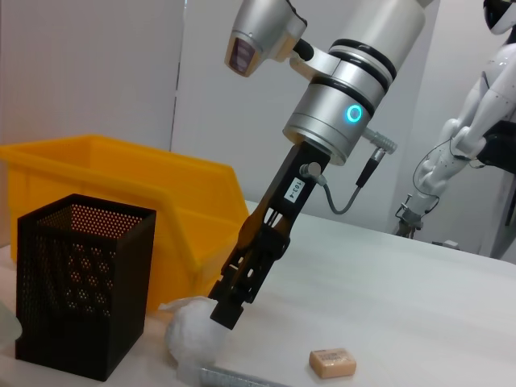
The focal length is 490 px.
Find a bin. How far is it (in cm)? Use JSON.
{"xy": [121, 185], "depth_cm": 42.1}
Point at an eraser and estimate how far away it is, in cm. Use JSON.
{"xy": [331, 362], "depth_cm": 39.2}
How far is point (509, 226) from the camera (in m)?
1.961
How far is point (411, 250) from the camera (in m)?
0.728
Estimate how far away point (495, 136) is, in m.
1.853
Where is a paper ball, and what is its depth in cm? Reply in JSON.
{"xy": [192, 336], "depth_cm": 36.6}
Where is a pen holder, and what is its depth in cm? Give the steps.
Location: (81, 282)
Endpoints: (16, 279), (147, 294)
Apparent span = √((147 − 16)² + (294 − 279)²) = 132 px
True span ≈ 9.9 cm
Distance = focal length × true span / apparent span = 490 × 9.9 / 132 = 36.8 cm
